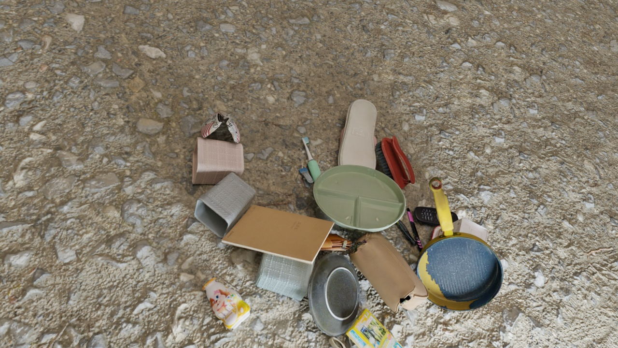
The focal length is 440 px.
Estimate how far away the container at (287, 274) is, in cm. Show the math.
Edges: (257, 271), (308, 283)
Real size parallel to the image plane ≈ 11.6 cm
Apparent size = √((308 − 257)² + (283 − 271)²) = 52 px
Depth = focal length × real size / apparent size = 440 × 11.6 / 52 = 98.2 cm
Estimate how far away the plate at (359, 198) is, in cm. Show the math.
Edges: (314, 199), (406, 199)
Real size parallel to the image plane ≈ 22.6 cm
Apparent size = 406 − 314 = 92 px
Depth = focal length × real size / apparent size = 440 × 22.6 / 92 = 108.1 cm
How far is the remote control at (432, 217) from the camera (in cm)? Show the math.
Edges: (413, 211), (457, 220)
Real size parallel to the image plane ≈ 12.3 cm
Apparent size = √((457 − 413)² + (220 − 211)²) = 45 px
Depth = focal length × real size / apparent size = 440 × 12.3 / 45 = 120.3 cm
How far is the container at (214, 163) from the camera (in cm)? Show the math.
Edges: (192, 161), (243, 161)
Real size parallel to the image plane ≈ 12.3 cm
Apparent size = 243 − 192 = 51 px
Depth = focal length × real size / apparent size = 440 × 12.3 / 51 = 106.1 cm
